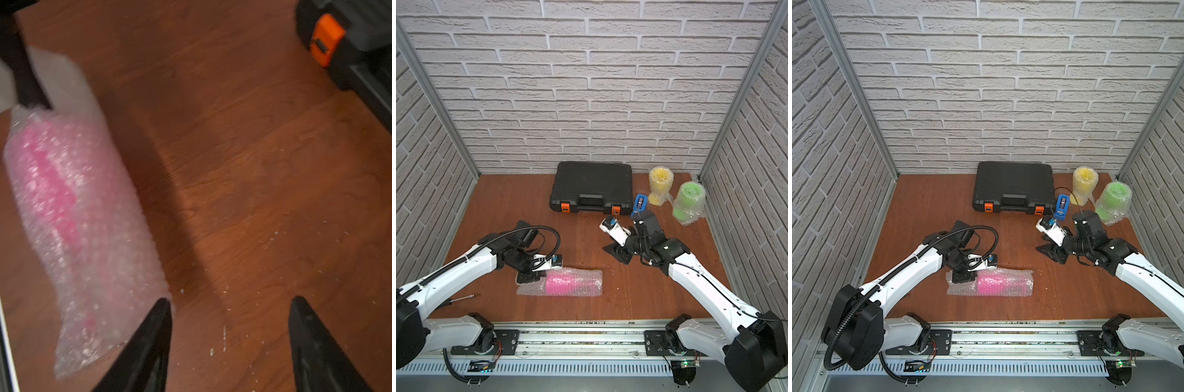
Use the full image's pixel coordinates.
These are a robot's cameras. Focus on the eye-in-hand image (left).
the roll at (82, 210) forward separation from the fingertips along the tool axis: 4in
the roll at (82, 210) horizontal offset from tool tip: left by 4in
